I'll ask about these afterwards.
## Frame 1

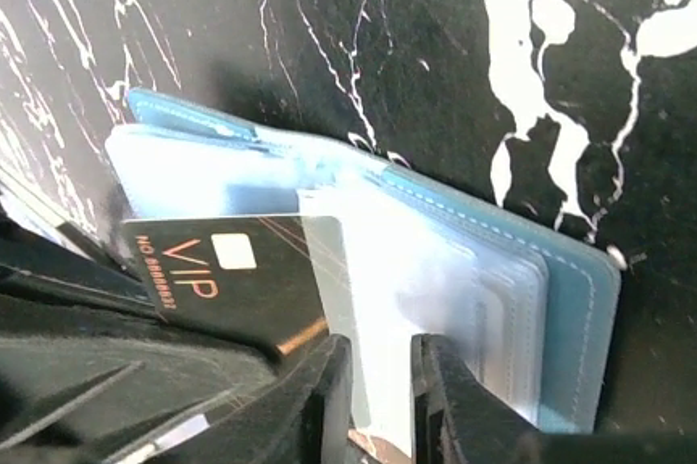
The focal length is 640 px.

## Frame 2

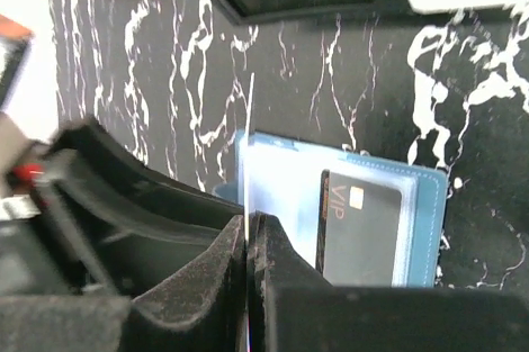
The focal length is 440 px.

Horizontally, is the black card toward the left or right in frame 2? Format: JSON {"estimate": "right"}
